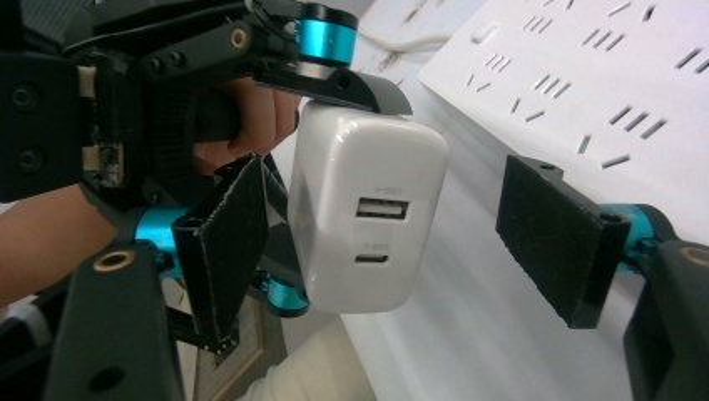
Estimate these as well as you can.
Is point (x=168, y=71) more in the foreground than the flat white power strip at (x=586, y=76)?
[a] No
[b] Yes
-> [b] Yes
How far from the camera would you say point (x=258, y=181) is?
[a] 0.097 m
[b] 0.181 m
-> [a] 0.097 m
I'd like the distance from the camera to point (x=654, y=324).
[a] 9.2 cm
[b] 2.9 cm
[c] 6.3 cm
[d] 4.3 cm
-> [c] 6.3 cm
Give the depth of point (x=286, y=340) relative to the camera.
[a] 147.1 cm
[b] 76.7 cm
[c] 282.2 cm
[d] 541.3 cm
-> [a] 147.1 cm
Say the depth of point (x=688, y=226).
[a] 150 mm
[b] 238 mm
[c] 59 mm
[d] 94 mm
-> [d] 94 mm
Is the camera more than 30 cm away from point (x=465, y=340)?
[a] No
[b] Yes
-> [a] No
